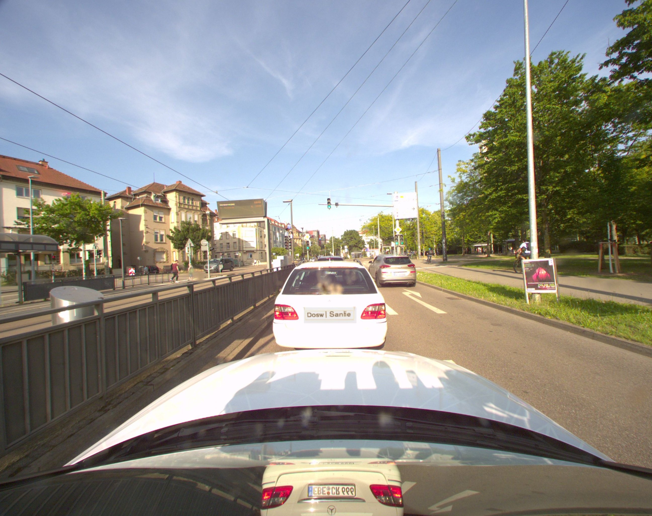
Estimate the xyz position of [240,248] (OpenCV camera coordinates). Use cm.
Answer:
(-2741, -252, 7438)

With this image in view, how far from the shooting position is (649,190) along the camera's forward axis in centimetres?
862

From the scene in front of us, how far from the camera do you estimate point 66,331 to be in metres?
6.17

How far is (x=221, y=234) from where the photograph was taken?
258ft

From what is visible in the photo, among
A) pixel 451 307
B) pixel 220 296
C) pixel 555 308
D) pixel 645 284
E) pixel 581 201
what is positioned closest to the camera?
pixel 220 296

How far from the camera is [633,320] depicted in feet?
14.9

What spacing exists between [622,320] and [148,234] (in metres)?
55.8

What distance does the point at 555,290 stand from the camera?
7.59 meters

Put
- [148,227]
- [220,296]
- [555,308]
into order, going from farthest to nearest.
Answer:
1. [148,227]
2. [555,308]
3. [220,296]

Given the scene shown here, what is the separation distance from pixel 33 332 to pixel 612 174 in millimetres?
21146

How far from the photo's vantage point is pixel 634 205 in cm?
1189

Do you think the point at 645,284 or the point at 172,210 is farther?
the point at 172,210

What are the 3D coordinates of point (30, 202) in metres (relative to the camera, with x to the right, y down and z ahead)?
(-39.17, -6.96, 31.78)

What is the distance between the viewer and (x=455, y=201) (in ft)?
69.3

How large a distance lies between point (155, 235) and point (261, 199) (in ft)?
176

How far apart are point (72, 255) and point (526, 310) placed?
2197 inches

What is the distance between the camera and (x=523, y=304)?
647 cm

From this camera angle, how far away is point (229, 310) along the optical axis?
500cm

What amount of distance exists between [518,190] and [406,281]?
978cm

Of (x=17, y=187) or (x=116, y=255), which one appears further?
(x=116, y=255)

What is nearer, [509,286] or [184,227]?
[509,286]

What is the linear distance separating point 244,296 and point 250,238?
73.0 m

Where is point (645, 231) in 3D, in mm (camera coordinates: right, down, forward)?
(41656, -3248, 32222)
